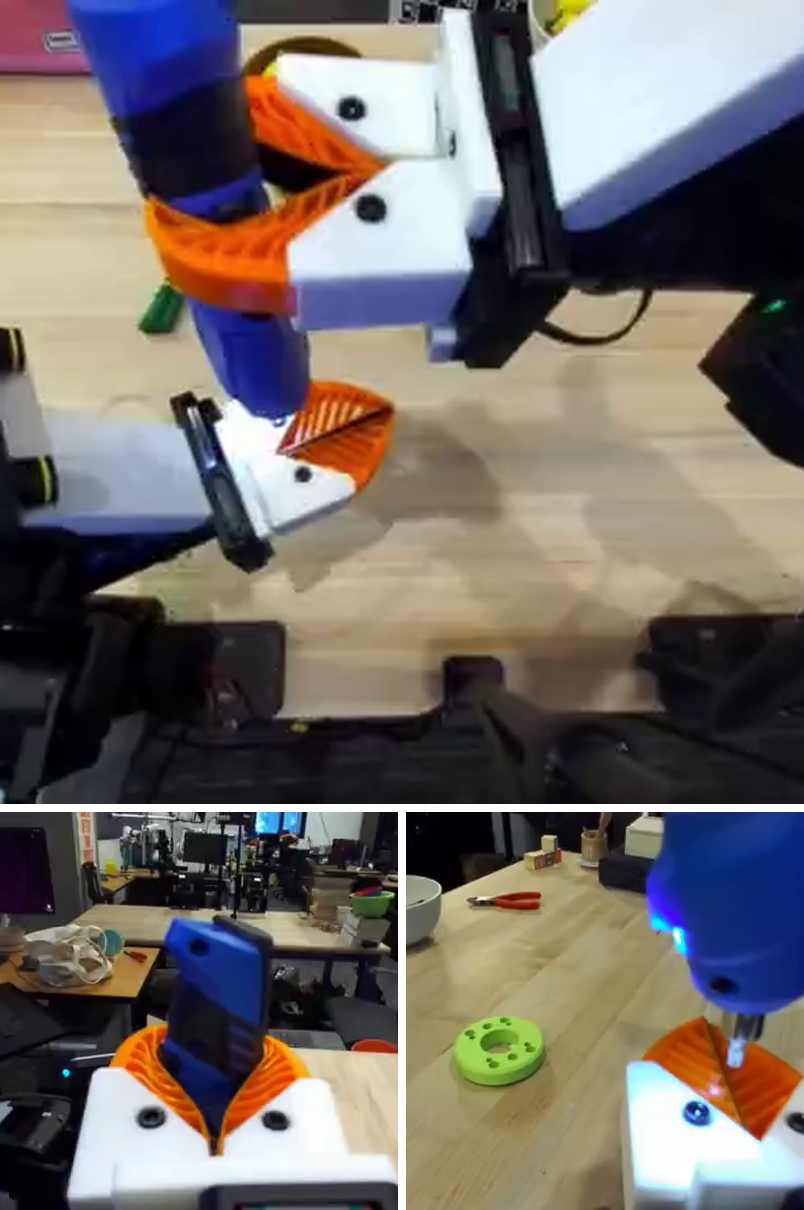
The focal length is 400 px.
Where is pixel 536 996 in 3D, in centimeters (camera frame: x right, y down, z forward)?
(-8.6, -1.9, 51.1)

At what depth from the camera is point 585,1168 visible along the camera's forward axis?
31.6 cm

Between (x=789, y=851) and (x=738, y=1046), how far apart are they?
3.26 inches

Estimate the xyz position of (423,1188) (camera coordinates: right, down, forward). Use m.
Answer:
(-0.135, 0.132, 0.298)

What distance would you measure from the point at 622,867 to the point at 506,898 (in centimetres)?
24.2

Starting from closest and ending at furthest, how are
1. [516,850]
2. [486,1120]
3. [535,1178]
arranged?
[535,1178] < [486,1120] < [516,850]

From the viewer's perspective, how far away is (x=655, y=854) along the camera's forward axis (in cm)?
82.8

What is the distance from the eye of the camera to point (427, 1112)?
35.5cm

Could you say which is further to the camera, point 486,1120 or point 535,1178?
point 486,1120

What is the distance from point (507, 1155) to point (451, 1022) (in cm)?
19.6

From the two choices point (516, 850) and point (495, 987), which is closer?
point (495, 987)

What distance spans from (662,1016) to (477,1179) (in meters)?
0.28

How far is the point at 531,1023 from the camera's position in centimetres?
43.0

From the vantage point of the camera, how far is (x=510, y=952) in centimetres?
60.2

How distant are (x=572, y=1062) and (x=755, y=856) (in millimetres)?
354

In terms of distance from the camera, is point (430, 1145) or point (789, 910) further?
point (430, 1145)

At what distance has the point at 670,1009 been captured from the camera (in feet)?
1.63

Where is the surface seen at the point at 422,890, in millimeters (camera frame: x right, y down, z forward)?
(-286, -190, 635)

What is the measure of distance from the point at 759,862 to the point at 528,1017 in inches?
16.46

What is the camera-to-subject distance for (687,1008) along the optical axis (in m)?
0.50

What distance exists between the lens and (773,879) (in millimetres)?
75

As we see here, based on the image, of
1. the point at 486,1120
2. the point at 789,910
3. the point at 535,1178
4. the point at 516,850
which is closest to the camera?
the point at 789,910

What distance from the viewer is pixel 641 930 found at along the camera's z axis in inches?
26.85
